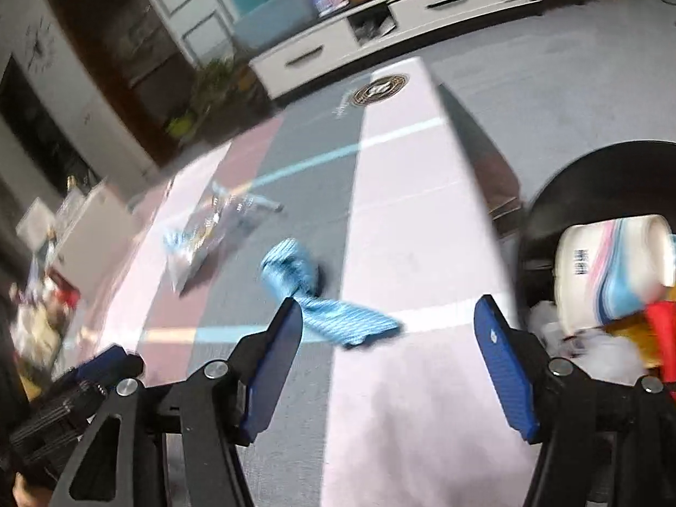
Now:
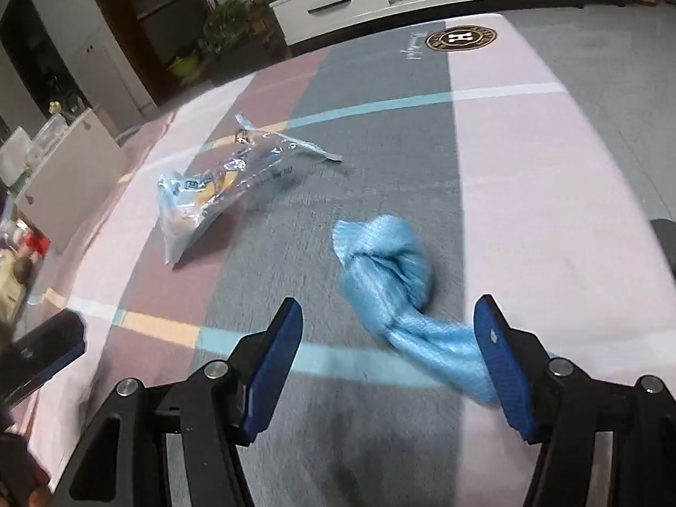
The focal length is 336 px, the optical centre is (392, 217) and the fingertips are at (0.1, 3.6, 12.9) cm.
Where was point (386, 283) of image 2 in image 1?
[282, 278]
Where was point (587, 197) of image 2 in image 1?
[439, 208]
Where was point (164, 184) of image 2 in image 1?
[167, 237]
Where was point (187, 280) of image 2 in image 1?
[188, 301]
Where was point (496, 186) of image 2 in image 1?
[375, 210]
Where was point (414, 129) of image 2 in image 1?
[330, 177]
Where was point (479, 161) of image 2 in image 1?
[368, 193]
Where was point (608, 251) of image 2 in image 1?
[445, 247]
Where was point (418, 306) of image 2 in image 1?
[306, 292]
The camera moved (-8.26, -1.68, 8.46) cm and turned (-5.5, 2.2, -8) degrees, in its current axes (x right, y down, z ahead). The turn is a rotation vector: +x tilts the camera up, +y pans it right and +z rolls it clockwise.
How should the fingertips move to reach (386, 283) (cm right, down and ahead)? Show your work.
In image 1: (282, 278)
Lens distortion: too large to triangulate
Depth ≈ 13.0 cm
Right of the camera = (x - centre x) × depth / focal length = (386 - 392) × 13.0 / 336 = -0.2 cm
Down from the camera = (y - centre y) × depth / focal length = (283 - 217) × 13.0 / 336 = 2.6 cm
From the fingertips = (right, down, depth) - fingertips = (-0.2, 2.6, 13.0) - (0.1, 3.6, 12.9) = (-0.3, -1.0, 0.1) cm
If I closed now, would that point be between the fingertips? yes
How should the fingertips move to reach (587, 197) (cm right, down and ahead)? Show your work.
In image 1: (439, 208)
Lens distortion: too large to triangulate
Depth ≈ 16.4 cm
Right of the camera ≈ 10.9 cm
Down from the camera ≈ -1.1 cm
From the fingertips = (right, down, depth) - fingertips = (10.9, -1.1, 16.4) - (0.1, 3.6, 12.9) = (10.8, -4.7, 3.5) cm
If I closed now, would that point be between the fingertips? no
